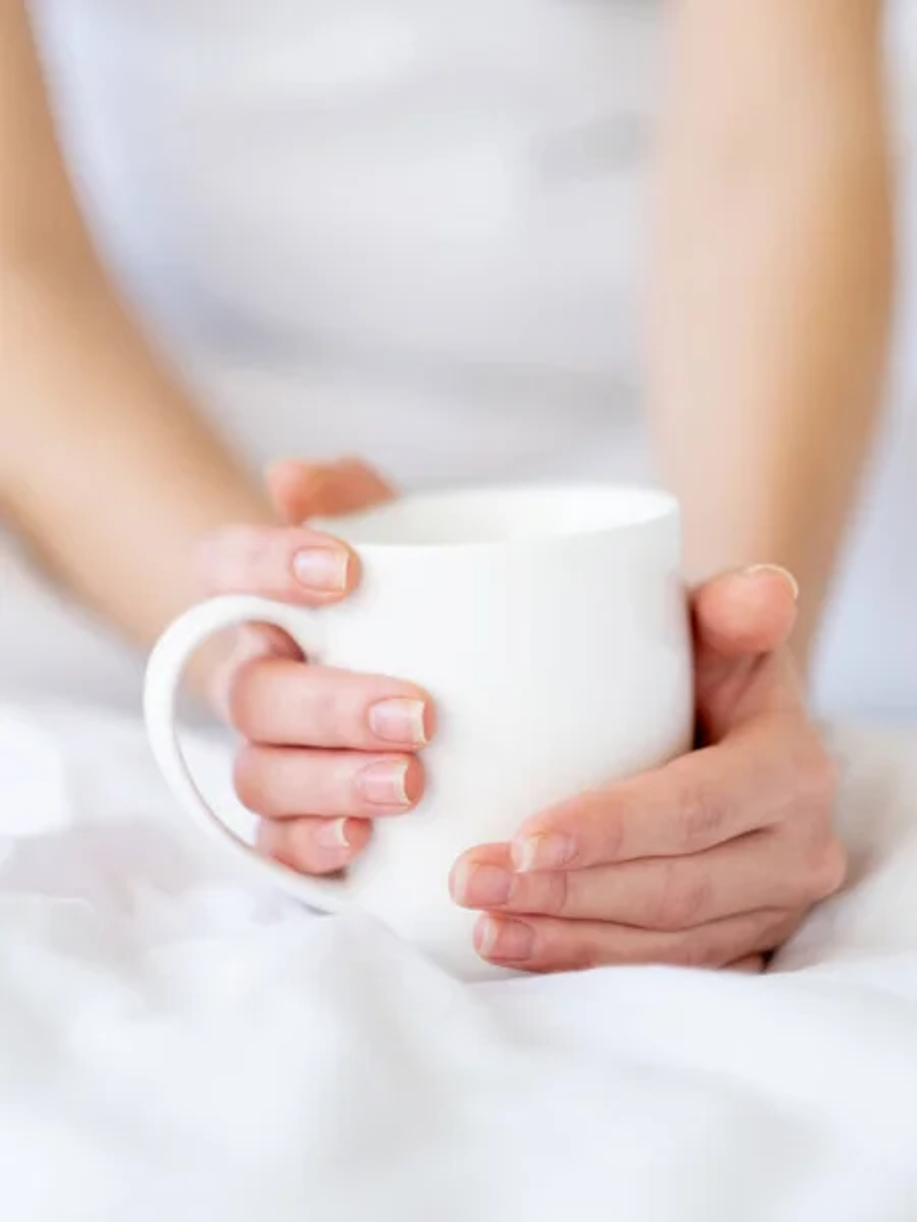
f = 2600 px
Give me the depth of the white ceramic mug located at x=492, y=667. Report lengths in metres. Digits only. 0.591
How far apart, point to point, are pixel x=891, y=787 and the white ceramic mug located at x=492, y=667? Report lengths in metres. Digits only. 0.166
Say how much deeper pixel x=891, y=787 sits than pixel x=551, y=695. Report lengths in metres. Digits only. 0.115
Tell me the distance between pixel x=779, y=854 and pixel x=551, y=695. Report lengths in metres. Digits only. 0.087
